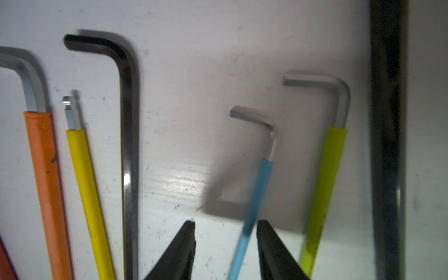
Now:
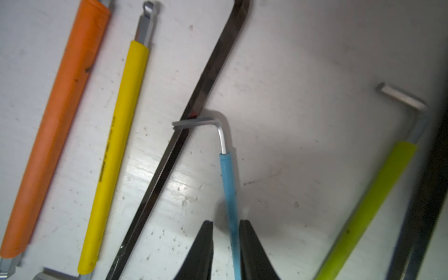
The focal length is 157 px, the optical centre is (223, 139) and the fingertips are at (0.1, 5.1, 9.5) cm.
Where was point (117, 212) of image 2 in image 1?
[116, 254]
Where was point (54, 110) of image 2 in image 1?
[44, 198]
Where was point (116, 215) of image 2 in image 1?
[116, 256]
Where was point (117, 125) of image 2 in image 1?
[84, 194]
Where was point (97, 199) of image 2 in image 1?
[95, 250]
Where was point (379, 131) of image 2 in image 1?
[306, 121]
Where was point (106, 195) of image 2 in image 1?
[100, 245]
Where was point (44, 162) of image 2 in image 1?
[55, 233]
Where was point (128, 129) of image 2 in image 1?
[96, 192]
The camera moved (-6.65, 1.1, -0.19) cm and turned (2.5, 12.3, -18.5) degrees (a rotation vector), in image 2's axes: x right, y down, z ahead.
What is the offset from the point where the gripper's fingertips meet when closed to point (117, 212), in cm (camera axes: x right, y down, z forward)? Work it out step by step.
Match in image 1: (116, 254)
Lens distortion: small
With the camera's turn undone = (116, 254) rotated by (-2.5, -12.3, 18.5) degrees = (7, 236)
Shift in x = 7 - 117 = -110 px
Pixels from centre = 7 - 223 = -216 px
Depth = (focal length · move right - pixels from centre · move ahead) / shift = (157 · (-6.65) - (-216) · (-0.19)) / (-110) = (-1044.05 - 41.04) / (-110) = -1085.09 / (-110) = 9.9 cm
Right of the camera ≈ -6.7 cm
Down from the camera ≈ 4.3 cm
Offset = (right, down, depth) - fingertips = (-6.7, 4.3, 9.9) - (0.1, 5.1, 9.5) = (-6.8, -0.8, 0.4) cm
Between the fingers? no
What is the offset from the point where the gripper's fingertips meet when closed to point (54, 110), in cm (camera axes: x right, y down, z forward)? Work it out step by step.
Match in image 1: (44, 198)
Lens distortion: small
With the camera's turn undone = (44, 198) rotated by (-2.5, -12.3, 18.5) degrees = (-81, 139)
Shift in x = -81 - 54 = -135 px
Pixels from centre = -81 - 223 = -304 px
Depth = (focal length · move right - pixels from centre · move ahead) / shift = (157 · (-6.65) - (-304) · (-0.19)) / (-135) = (-1044.05 - 57.76) / (-135) = -1101.81 / (-135) = 8.2 cm
Right of the camera = (x - centre x) · depth / focal length = (54 - 223) · 8.2 / 157 = -8.8 cm
Down from the camera = (y - centre y) · depth / focal length = (110 - 139) · 8.2 / 157 = -1.5 cm
Offset = (right, down, depth) - fingertips = (-8.8, -1.5, 8.2) - (0.1, 5.1, 9.5) = (-8.9, -6.6, -1.3) cm
Between the fingers? no
